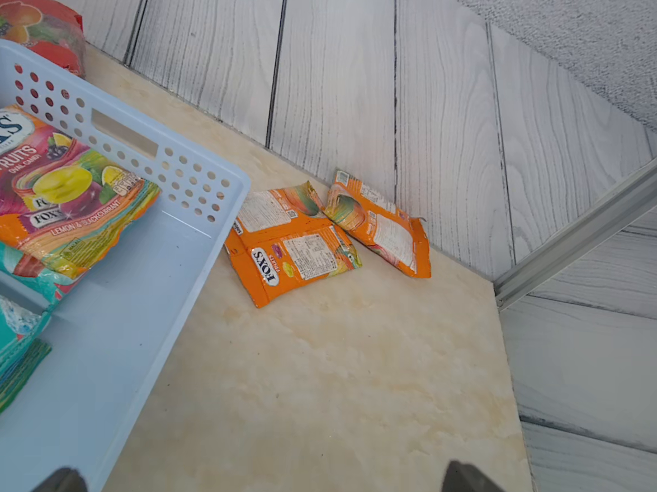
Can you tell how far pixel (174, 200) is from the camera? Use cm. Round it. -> Estimated at 36 cm.
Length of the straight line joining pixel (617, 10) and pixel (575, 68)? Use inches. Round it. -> That's roughly 2 in.
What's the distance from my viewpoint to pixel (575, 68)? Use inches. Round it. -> 19 in, roughly.
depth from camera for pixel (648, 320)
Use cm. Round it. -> Estimated at 49 cm.
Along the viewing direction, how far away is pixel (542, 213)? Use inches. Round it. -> Looks like 23 in.
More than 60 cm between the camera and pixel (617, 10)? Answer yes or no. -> No
